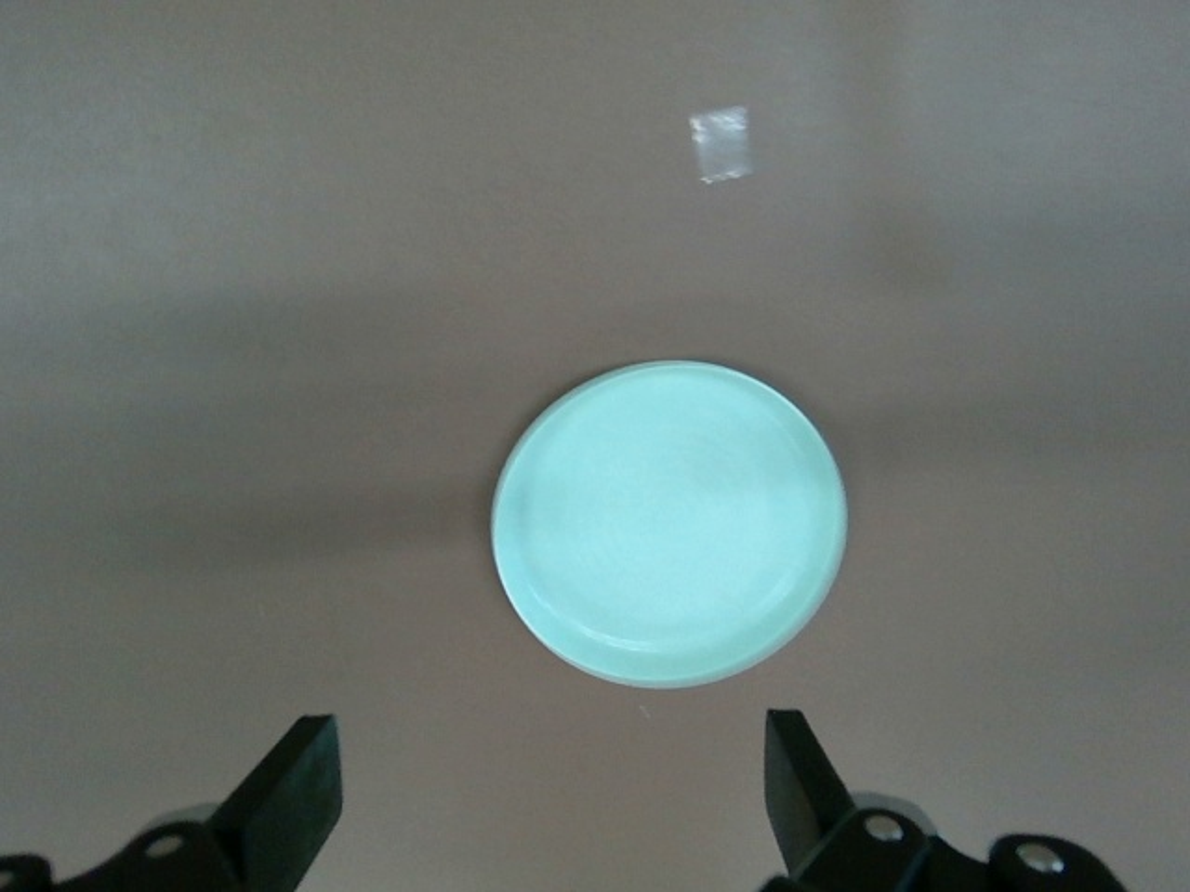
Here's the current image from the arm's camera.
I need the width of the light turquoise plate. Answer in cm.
about 19.2 centimetres
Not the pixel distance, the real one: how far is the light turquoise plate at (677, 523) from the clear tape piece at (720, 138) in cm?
about 19.5 centimetres
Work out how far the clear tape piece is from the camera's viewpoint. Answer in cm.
about 33.5 centimetres
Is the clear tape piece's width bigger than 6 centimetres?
nope
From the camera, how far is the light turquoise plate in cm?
about 39.5 centimetres
